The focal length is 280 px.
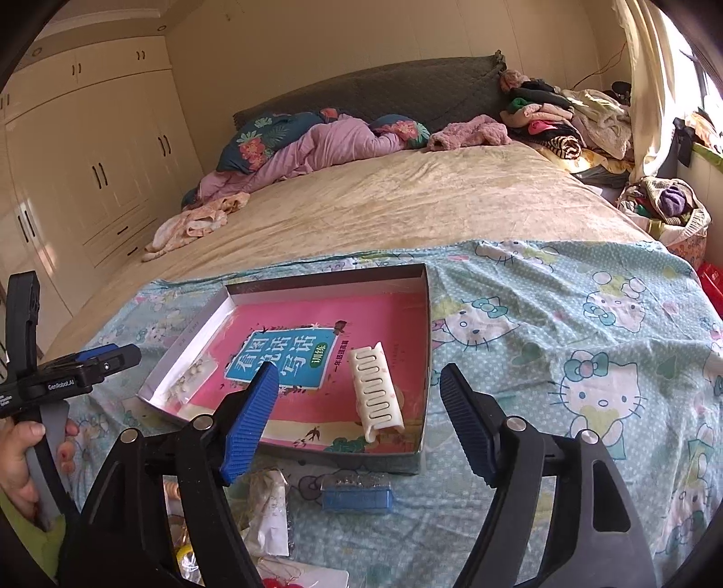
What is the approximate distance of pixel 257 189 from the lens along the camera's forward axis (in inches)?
54.86

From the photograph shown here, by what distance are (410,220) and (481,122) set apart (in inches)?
44.83

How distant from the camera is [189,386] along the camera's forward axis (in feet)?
0.86

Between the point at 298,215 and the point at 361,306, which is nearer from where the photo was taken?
the point at 361,306

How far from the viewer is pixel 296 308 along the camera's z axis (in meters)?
0.36

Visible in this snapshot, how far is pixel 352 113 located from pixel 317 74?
557 millimetres

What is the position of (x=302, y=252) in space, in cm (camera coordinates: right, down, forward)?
(-10.5, -8.5, 51.0)

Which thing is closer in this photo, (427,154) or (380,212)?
(380,212)

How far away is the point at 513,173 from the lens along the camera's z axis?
67.8 centimetres

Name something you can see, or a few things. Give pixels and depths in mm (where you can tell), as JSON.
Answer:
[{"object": "small plastic packet", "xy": [271, 511], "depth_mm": 138}, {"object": "blue clear-lidded box", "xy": [357, 495]}]

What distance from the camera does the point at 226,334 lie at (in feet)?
1.16

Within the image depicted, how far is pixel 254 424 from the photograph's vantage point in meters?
0.09

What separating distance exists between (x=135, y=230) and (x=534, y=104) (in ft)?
9.79

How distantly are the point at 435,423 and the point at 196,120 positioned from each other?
3.18 metres

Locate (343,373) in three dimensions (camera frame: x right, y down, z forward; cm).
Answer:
(-1.5, 7.2, 25.3)

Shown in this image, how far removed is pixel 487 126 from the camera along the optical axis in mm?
1047

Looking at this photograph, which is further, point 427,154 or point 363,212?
point 427,154

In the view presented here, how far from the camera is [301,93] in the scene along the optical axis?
1662 millimetres
